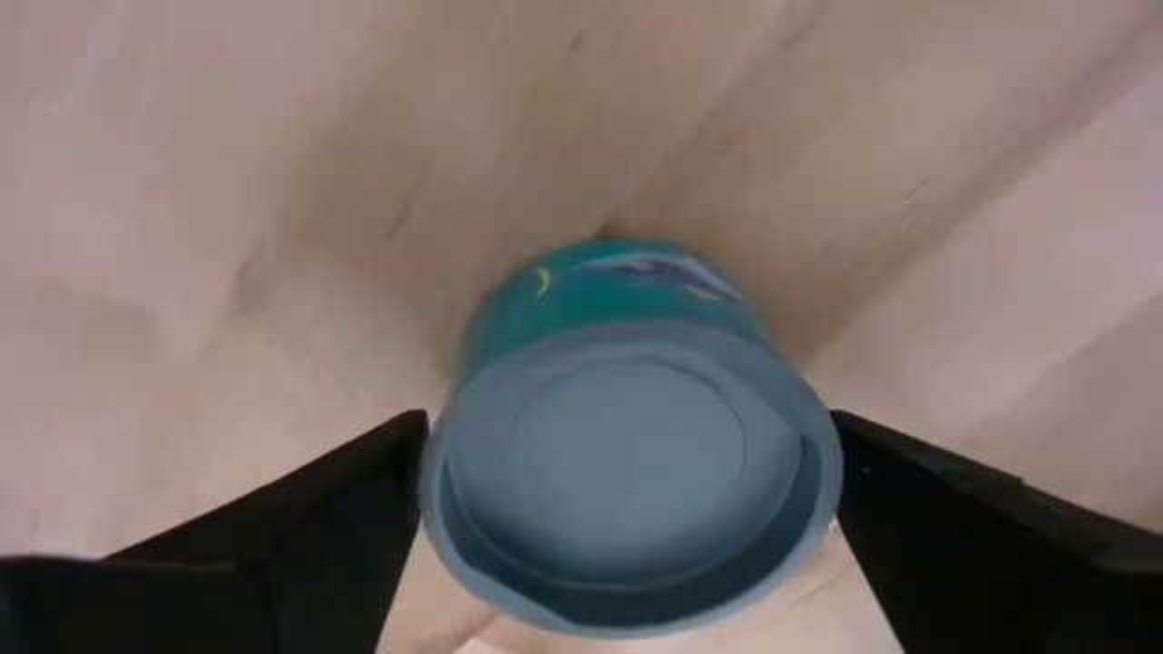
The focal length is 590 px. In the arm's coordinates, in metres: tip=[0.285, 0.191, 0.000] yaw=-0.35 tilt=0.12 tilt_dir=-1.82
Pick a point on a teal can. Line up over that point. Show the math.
Teal can: at (631, 473)
Where the gripper would land: (634, 430)
Offset right in the picture ≈ -0.002 m
Offset up in the picture ≈ 0.002 m
Picture right, in the arm's axes = (cos(yaw), sin(yaw)) = (cos(-0.35), sin(-0.35)) = (0.939, -0.343)
Picture up, in the arm's axes = (-sin(yaw), cos(yaw)) = (0.343, 0.939)
Move = offset right × picture right + offset up × picture up = -0.002 × (0.939, -0.343) + 0.002 × (0.343, 0.939) = (-0.001, 0.003) m
New position = tip + move = (0.285, 0.191) + (-0.001, 0.003) = (0.284, 0.194) m
Length of the move = √((-0.001)² + 0.003²) = 0.003 m
Lined up to begin with (within 0.02 m)? 0.003 < 0.02, so yes
